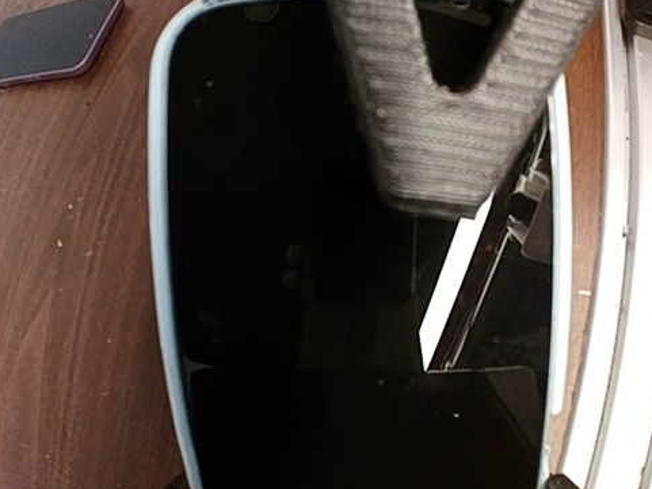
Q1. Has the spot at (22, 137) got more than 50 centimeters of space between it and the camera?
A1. No.

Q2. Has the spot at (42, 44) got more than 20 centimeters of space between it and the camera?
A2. Yes.

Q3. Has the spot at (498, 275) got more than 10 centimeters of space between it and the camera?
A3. No.

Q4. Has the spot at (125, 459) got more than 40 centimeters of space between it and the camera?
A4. No.

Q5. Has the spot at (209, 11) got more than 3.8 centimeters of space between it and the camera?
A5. Yes.

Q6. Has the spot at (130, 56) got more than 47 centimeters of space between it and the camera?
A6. No.

